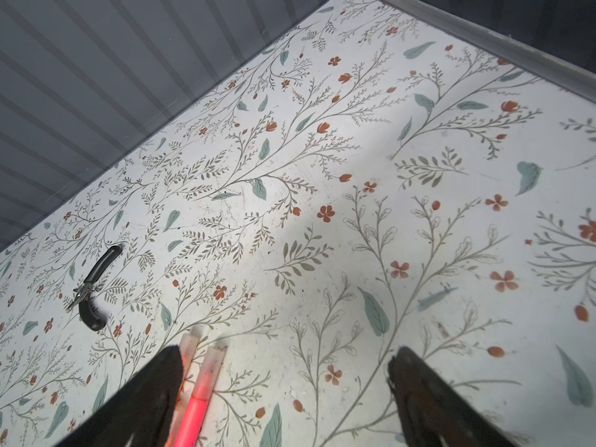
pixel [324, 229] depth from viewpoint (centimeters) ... 23.4
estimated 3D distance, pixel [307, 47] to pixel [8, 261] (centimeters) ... 64.6
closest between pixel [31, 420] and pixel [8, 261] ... pixel [31, 420]
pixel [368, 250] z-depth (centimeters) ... 21.1
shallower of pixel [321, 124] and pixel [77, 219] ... pixel [321, 124]
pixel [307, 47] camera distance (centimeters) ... 36.6
